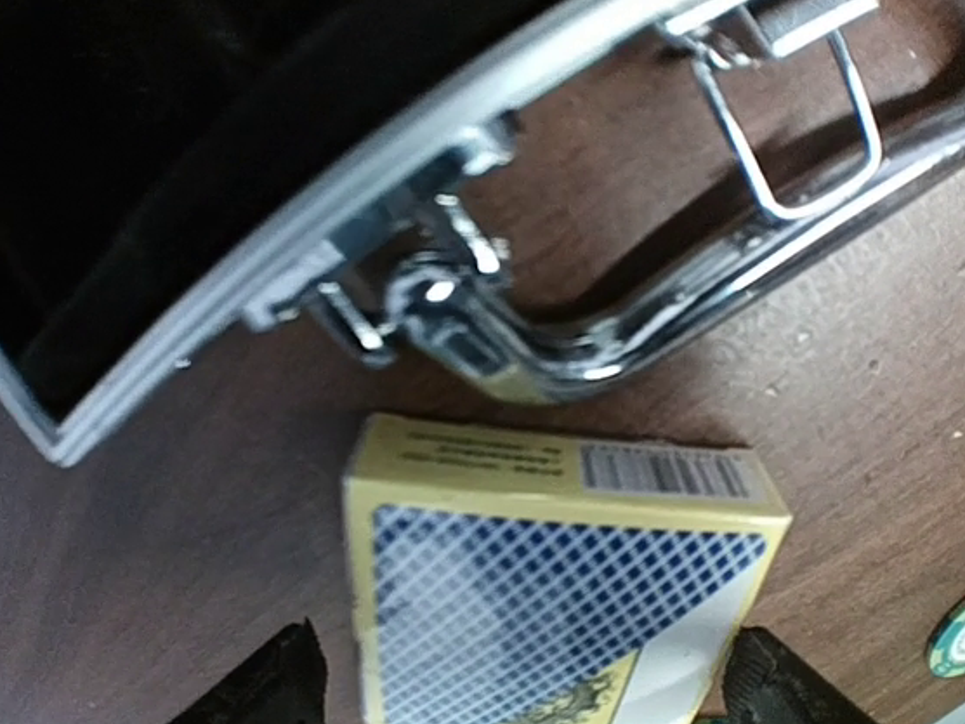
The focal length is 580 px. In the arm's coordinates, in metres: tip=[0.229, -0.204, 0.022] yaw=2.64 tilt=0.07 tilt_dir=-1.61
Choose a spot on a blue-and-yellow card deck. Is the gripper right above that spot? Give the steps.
Blue-and-yellow card deck: pixel (538, 605)
Where the gripper would land: (525, 664)
Offset right in the picture ≈ 0.002 m
Offset up in the picture ≈ 0.018 m
Picture right, in the arm's axes = (cos(yaw), sin(yaw)) = (cos(2.64), sin(2.64)) = (-0.877, 0.481)
Picture up, in the arm's axes = (-sin(yaw), cos(yaw)) = (-0.481, -0.877)
Move = offset right * picture right + offset up * picture up = 0.002 * (-0.877, 0.481) + 0.018 * (-0.481, -0.877) = (-0.010, -0.015) m
Target = tip + move = (0.229, -0.204) + (-0.010, -0.015) = (0.219, -0.219) m
Length of the move = sqrt((-0.010)^2 + (-0.015)^2) = 0.018 m
Lined up (within 0.02 m)? 0.018 < 0.02, so yes
